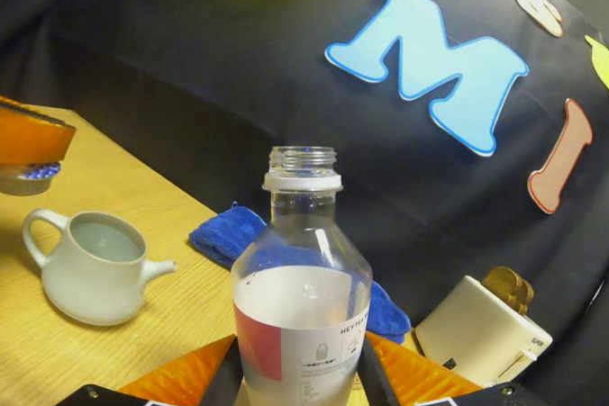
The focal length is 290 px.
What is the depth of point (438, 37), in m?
0.393
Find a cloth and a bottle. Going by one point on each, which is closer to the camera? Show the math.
Cloth: pixel (225, 233), depth ≈ 39.7 cm
Bottle: pixel (301, 271), depth ≈ 9.3 cm
Depths: 9.3 < 39.7
Closer to the camera: bottle
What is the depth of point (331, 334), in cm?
8.9
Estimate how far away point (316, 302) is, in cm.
9.0
